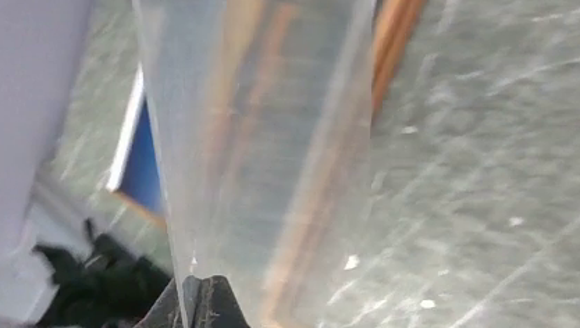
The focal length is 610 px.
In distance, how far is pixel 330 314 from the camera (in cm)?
54.6

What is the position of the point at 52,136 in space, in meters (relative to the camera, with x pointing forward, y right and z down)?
(0.873, -0.355, -0.041)

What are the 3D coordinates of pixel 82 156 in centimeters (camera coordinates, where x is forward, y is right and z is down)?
(81.6, -28.8, -1.1)

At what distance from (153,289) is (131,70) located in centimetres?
27.7

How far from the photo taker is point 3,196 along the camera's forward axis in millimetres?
855

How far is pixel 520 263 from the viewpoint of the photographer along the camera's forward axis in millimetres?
450

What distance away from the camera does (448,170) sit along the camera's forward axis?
1.608 feet

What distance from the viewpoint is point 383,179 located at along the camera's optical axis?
52.4cm

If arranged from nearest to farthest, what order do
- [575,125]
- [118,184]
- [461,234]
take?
[575,125] → [461,234] → [118,184]

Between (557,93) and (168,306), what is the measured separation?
0.403 metres

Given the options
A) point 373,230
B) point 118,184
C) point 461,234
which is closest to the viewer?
point 461,234

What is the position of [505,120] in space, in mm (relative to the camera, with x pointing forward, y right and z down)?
(467, 157, -31)

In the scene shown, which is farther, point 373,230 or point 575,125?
point 373,230

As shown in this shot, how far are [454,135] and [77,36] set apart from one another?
0.575m

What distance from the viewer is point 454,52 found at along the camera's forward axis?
49.6 cm

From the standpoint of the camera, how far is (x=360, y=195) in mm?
534

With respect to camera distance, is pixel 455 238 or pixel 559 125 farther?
pixel 455 238

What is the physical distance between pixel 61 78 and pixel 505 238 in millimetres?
646

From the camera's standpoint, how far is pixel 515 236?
45.5cm

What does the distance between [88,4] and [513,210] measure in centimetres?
63.5

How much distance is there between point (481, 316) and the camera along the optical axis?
463 millimetres

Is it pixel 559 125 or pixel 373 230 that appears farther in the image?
pixel 373 230

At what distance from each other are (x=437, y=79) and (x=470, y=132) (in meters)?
0.052
